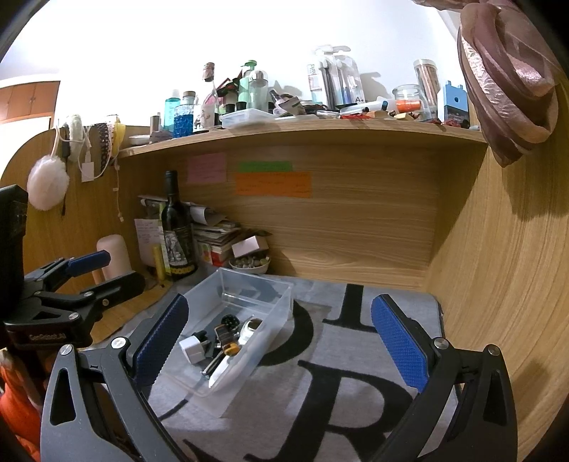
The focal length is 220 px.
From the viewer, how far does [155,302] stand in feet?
1.491

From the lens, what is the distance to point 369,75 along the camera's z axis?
0.399 metres

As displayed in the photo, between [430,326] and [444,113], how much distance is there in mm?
387

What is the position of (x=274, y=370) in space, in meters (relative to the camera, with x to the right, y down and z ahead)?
(-0.006, 0.203, 0.288)

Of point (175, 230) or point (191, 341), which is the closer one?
point (191, 341)

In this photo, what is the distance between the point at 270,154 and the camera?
53.3 cm

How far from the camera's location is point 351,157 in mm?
468

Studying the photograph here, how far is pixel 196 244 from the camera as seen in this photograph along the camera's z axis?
21.11 inches

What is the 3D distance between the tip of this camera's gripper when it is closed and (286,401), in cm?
21.1

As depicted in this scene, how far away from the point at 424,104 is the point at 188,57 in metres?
0.756

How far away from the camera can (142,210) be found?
56.3 centimetres

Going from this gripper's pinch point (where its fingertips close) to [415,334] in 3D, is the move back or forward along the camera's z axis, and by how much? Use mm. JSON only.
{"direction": "back", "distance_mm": 59}

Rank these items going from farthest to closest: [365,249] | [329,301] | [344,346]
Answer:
1. [365,249]
2. [329,301]
3. [344,346]

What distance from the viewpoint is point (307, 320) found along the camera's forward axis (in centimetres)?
40.1

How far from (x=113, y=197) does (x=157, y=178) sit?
0.175 m

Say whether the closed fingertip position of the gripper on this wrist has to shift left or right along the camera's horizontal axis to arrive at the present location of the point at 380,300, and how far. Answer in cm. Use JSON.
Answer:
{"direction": "right", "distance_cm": 5.1}

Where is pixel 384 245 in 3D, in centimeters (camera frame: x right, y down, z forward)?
(26.3, 2.2, 50.0)

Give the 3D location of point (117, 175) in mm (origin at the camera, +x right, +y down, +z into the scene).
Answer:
(-427, -162, 455)

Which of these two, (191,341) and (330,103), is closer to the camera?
(191,341)

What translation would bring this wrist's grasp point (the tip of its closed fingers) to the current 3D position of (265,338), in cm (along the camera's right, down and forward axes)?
(-2.1, 12.2, 18.5)

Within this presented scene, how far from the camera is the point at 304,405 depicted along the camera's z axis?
224 millimetres

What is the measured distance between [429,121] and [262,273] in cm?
49.3

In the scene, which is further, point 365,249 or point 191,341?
point 365,249

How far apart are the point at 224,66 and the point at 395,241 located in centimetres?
70.5

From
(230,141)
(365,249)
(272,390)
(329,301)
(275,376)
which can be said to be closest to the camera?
(272,390)

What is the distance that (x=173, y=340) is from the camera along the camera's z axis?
0.086 metres

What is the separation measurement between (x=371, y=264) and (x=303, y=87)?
488 mm
